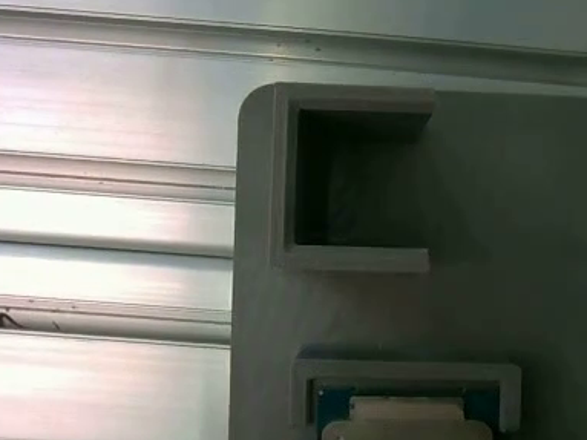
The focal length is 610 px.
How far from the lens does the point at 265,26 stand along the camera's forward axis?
172 mm

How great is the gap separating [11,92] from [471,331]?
142mm

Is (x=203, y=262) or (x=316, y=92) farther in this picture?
(x=203, y=262)

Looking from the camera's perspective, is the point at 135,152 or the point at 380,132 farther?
the point at 135,152

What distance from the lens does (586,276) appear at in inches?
6.11

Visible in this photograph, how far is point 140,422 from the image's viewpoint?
17.3 centimetres

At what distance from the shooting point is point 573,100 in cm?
15.7

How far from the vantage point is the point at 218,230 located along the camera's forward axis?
0.565 ft

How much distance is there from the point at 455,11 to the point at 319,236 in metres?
0.074

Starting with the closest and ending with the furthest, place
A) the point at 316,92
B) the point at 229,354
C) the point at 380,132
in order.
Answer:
the point at 316,92
the point at 380,132
the point at 229,354

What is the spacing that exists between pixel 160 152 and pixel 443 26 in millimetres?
86

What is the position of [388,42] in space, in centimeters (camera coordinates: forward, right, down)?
(16.9, 2.7, -5.0)

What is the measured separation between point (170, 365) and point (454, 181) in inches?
3.66

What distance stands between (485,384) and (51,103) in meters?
0.139

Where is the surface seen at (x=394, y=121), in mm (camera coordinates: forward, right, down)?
(136, 23, -22)

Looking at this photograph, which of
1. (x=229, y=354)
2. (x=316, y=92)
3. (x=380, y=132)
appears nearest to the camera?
(x=316, y=92)

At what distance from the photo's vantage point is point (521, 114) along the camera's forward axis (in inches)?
6.22

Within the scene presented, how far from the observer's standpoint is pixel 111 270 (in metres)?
0.175

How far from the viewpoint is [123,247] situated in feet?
0.575

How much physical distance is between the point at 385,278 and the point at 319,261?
4.1cm

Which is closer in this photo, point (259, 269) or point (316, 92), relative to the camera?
point (316, 92)

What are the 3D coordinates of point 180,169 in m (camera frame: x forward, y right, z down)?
(0.174, -0.031, -0.014)

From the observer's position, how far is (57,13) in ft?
0.585
